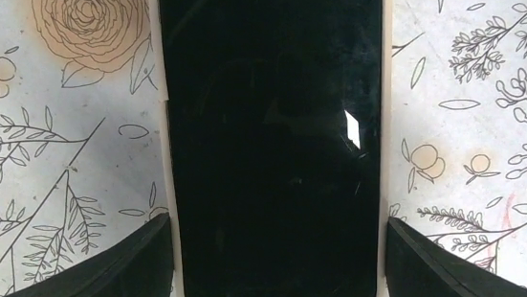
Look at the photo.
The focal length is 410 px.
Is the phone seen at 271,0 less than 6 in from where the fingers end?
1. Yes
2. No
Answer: 1
